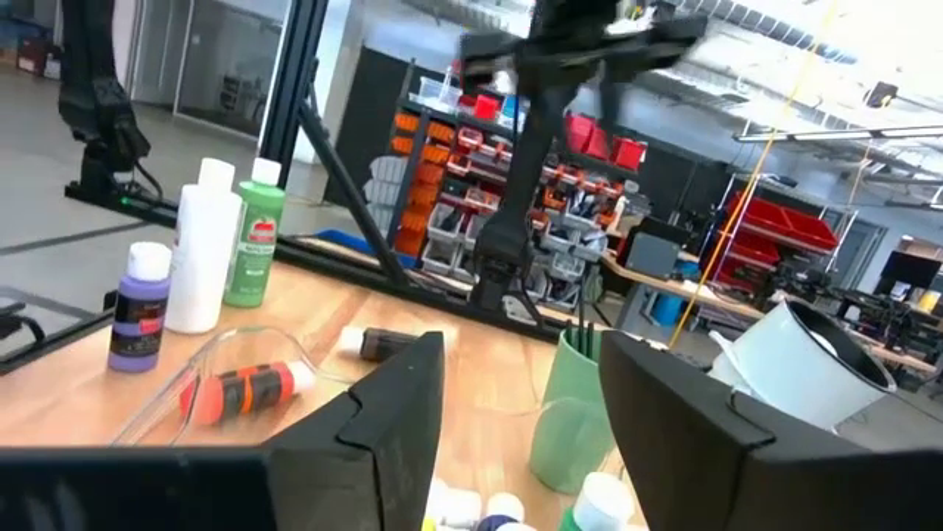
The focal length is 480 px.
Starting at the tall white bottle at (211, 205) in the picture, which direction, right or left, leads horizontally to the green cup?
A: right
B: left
A
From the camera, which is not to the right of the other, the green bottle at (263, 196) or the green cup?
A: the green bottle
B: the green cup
A
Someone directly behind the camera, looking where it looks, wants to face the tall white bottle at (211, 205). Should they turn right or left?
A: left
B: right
A
